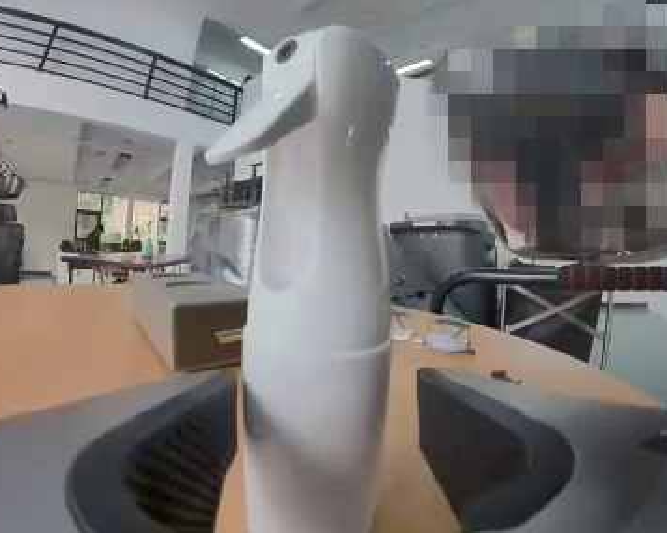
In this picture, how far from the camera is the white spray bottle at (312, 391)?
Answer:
11 centimeters.
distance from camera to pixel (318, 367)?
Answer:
11 centimeters.
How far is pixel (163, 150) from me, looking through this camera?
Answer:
523 centimeters.
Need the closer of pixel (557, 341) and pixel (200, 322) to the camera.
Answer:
Pixel (200, 322).
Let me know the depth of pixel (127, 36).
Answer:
358 centimeters.
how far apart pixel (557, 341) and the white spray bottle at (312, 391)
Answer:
203 centimeters.
